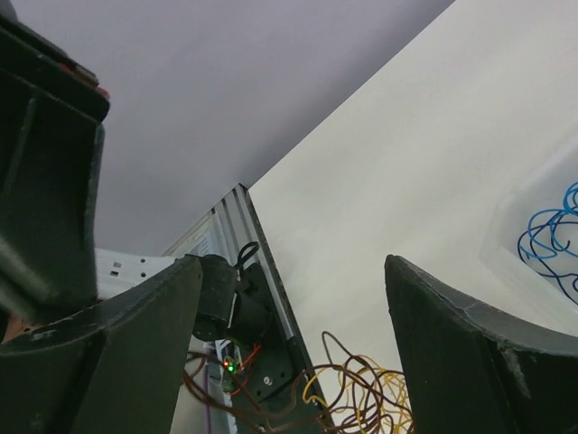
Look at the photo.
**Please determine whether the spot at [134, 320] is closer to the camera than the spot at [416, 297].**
yep

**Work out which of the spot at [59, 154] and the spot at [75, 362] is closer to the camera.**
Going with the spot at [75, 362].

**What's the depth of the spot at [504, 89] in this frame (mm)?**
The spot at [504, 89] sits about 475 mm away.

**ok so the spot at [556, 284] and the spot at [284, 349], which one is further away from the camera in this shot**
It would be the spot at [284, 349].

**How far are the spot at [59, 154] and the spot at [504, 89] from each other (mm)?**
I get 502 mm.

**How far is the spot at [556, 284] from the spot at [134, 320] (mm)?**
Around 360 mm, point to point.

